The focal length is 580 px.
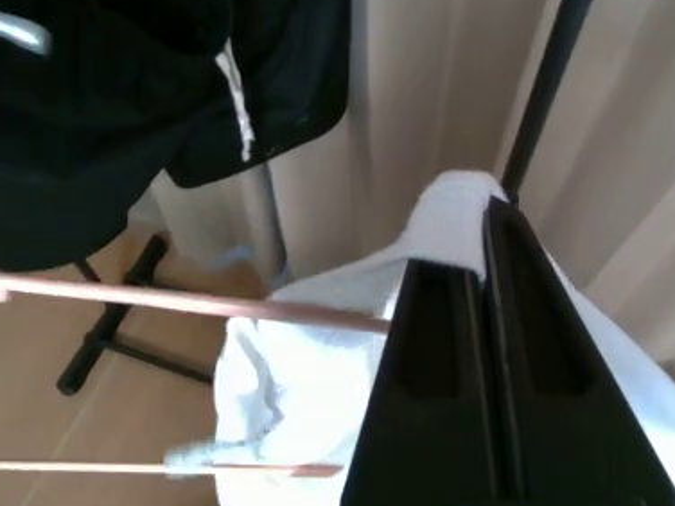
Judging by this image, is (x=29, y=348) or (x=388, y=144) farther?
(x=29, y=348)

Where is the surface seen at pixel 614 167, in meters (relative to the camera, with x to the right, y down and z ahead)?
(0.346, -0.107, 0.682)

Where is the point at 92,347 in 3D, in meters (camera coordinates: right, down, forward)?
(-0.511, 0.199, 1.324)

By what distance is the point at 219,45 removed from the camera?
1.960ft

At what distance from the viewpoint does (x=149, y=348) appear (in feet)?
4.38

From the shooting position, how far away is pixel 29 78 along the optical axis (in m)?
0.50

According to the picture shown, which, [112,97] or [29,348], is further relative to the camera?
[29,348]

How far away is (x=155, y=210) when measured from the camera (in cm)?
134.3

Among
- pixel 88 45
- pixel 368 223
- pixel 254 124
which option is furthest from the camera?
pixel 368 223

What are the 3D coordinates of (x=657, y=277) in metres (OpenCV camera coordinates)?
(0.492, 0.038, 0.834)

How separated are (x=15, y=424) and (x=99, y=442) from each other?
0.17 metres

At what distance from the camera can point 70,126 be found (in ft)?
1.90

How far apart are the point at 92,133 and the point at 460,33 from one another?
39.1 centimetres

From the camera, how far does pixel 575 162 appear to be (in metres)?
0.71

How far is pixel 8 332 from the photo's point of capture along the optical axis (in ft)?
4.46

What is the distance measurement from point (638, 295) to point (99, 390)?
3.533ft

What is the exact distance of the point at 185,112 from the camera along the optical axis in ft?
2.13

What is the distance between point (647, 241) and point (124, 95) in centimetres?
68.1

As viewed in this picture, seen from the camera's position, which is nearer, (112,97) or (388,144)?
(112,97)

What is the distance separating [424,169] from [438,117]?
0.11m

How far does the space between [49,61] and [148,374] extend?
3.029 feet

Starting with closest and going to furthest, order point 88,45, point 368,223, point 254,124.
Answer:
point 88,45
point 254,124
point 368,223

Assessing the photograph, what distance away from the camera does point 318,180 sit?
100.4cm
